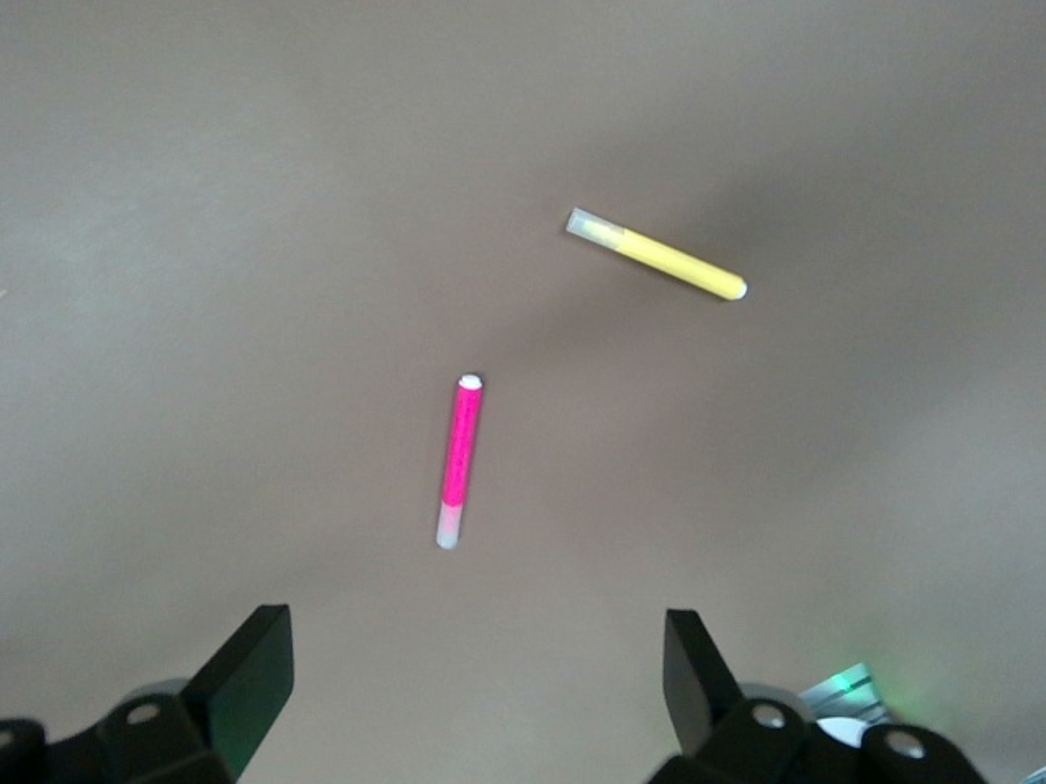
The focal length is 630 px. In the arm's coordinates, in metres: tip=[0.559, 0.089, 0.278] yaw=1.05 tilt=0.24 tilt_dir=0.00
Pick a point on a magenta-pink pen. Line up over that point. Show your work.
Magenta-pink pen: at (469, 387)
Going straight down, the gripper lands at: (456, 353)
Gap right in the picture ≈ 0.008 m
Gap up in the picture ≈ -0.023 m
Picture right, in the arm's axes = (cos(yaw), sin(yaw)) = (cos(1.05), sin(1.05)) = (0.498, 0.867)
Picture up, in the arm's axes = (-sin(yaw), cos(yaw)) = (-0.867, 0.498)
Move = gap right × picture right + gap up × picture up = 0.008 × (0.498, 0.867) + (-0.023) × (-0.867, 0.498) = (0.024, -0.005) m
New position = tip + move = (0.559, 0.089) + (0.024, -0.005) = (0.583, 0.084) m
Length of the move = √(0.024² + (-0.005)²) = 0.025 m
Already lined up (within 0.02 m)? 0.025 ≥ 0.02, so no
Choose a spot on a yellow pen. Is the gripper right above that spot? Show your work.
Yellow pen: at (630, 244)
Going straight down, the gripper lands at: (456, 353)
Gap right in the picture ≈ 0.115 m
Gap up in the picture ≈ 0.071 m
Picture right, in the arm's axes = (cos(yaw), sin(yaw)) = (cos(1.05), sin(1.05)) = (0.498, 0.867)
Picture up, in the arm's axes = (-sin(yaw), cos(yaw)) = (-0.867, 0.498)
Move = gap right × picture right + gap up × picture up = 0.115 × (0.498, 0.867) + 0.071 × (-0.867, 0.498) = (-0.004, 0.135) m
New position = tip + move = (0.559, 0.089) + (-0.004, 0.135) = (0.555, 0.224) m
Length of the move = √((-0.004)² + 0.135²) = 0.135 m
Lined up (within 0.02 m)? 0.135 ≥ 0.02, so no
